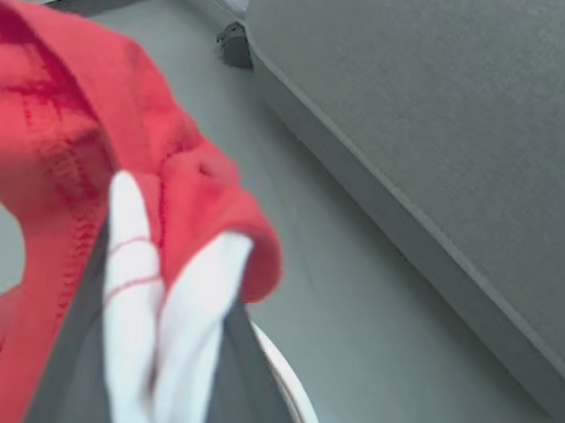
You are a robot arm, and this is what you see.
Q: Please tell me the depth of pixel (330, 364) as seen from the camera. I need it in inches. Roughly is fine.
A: It's roughly 20 inches from the lens.
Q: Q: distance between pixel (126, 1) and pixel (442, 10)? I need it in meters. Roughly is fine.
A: Roughly 0.51 meters in a straight line.
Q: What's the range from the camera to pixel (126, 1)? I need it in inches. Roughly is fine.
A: Maybe 28 inches.
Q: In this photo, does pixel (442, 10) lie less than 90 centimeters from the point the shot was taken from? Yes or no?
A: yes
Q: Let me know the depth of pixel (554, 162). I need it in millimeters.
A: Somewhere near 354 millimeters.
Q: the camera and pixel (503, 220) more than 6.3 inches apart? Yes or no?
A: yes
